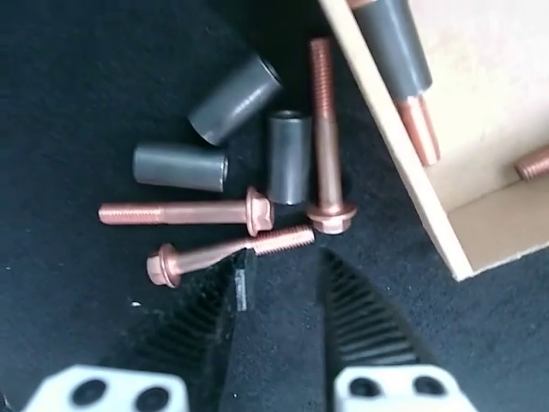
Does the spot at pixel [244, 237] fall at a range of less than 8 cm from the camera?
no
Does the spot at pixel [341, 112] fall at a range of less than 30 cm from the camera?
yes
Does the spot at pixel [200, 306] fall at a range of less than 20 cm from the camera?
yes
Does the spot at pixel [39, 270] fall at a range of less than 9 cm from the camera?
no
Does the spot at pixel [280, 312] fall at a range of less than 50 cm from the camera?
yes
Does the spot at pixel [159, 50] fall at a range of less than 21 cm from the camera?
yes
